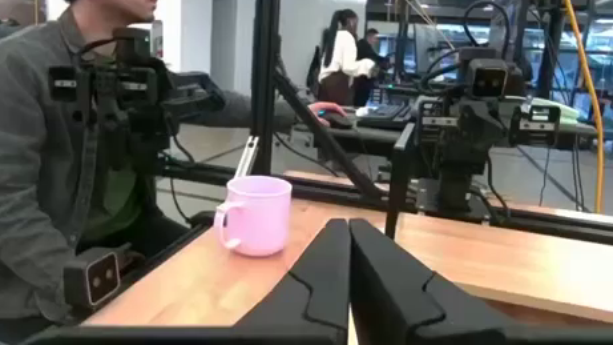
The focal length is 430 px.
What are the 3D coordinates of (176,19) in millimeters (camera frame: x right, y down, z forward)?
(-1528, -1799, 5034)

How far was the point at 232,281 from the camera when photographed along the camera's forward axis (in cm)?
50.3

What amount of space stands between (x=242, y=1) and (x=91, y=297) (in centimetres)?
533.2

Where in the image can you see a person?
[49,119]

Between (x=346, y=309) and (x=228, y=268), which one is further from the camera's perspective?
(x=228, y=268)

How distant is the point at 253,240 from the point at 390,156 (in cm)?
73.5

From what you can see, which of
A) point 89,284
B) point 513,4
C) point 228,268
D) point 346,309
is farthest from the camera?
point 513,4

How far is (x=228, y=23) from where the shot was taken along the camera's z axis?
5.256m

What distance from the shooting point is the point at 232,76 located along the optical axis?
5.339 m

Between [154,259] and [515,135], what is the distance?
0.499m

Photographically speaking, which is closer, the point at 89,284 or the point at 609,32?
the point at 89,284

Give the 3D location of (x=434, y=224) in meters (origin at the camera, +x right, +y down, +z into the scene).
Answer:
(0.182, 0.074, 0.613)

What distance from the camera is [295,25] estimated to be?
4783 mm

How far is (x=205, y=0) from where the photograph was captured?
5.140 m

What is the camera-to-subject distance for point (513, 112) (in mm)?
557

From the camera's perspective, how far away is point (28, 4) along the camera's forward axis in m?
4.576

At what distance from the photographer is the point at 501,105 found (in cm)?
57.1

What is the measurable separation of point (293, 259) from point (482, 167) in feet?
1.233
